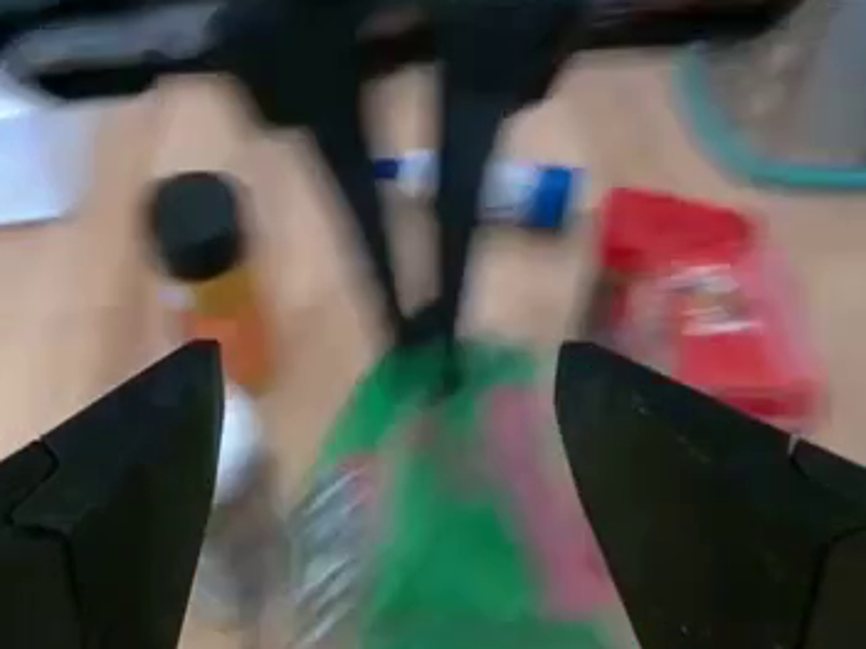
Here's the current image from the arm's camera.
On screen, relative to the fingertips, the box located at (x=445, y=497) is lower.
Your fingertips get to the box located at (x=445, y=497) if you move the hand 0.010 meters to the right, 0.029 meters down and 0.013 meters forward.
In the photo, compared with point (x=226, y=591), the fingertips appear higher.
